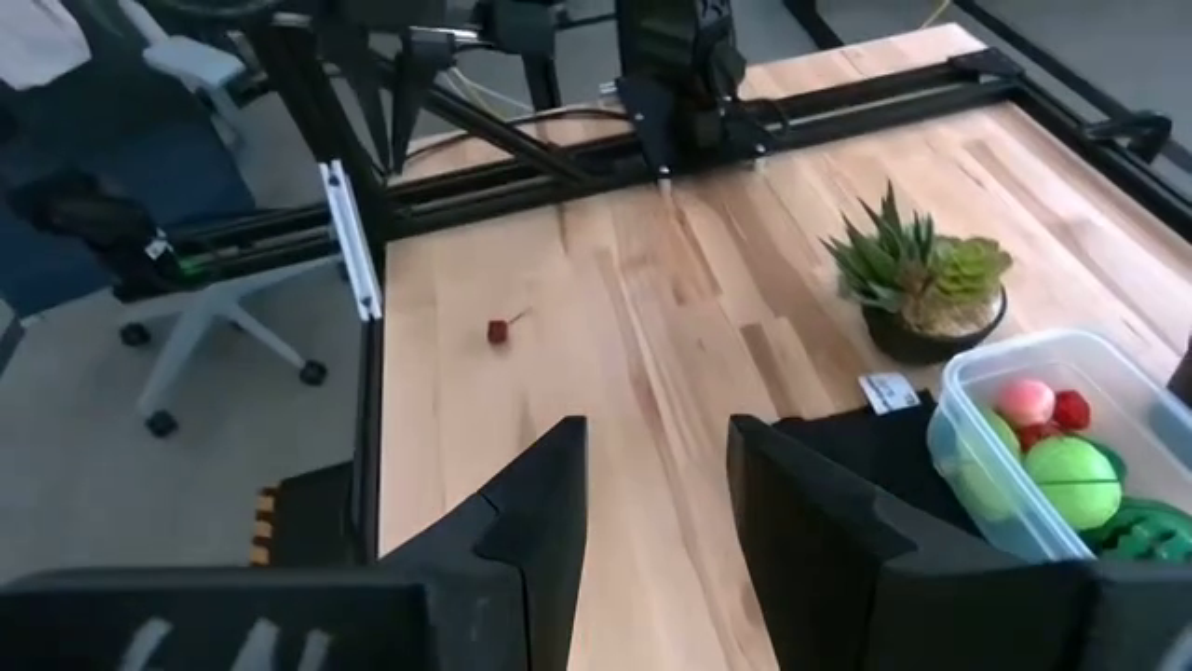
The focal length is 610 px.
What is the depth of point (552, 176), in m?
0.640
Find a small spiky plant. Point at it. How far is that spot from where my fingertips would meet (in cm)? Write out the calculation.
Where the fingertips would meet: pixel (666, 438), depth: about 10.9 cm
Small spiky plant: pixel (917, 273), depth: about 41.8 cm
Forward = object depth - fingertip depth = 41.8 - 10.9 = 30.9 cm
Right of the fingertips: about 20.4 cm
Down from the fingertips: about -6.2 cm
Straight-line distance = sqrt(forward^2 + right^2 + down^2) = sqrt(30.9^2 + 20.4^2 + (-6.2)^2) = 37.5 cm
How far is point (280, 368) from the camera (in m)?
1.657
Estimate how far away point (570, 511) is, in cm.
8.3
